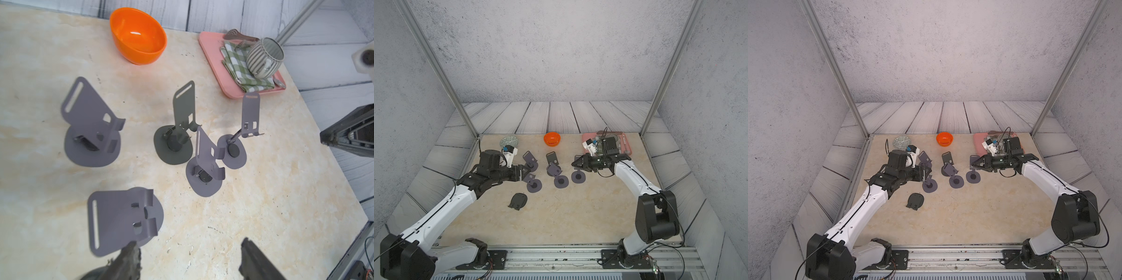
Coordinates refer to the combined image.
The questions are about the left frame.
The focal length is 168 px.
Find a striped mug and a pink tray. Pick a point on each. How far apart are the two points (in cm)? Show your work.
Striped mug: at (264, 57), depth: about 46.5 cm
Pink tray: at (210, 50), depth: about 49.5 cm
Difference in the image plane: about 14.7 cm
Depth difference = 49.5 - 46.5 = 3.0 cm
Straight-line distance = sqrt(difference in the image plane^2 + depth difference^2) = sqrt(14.7^2 + 3.0^2) = 15.0 cm
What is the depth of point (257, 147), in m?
0.446
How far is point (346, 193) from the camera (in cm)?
55.0
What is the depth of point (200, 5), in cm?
46.1
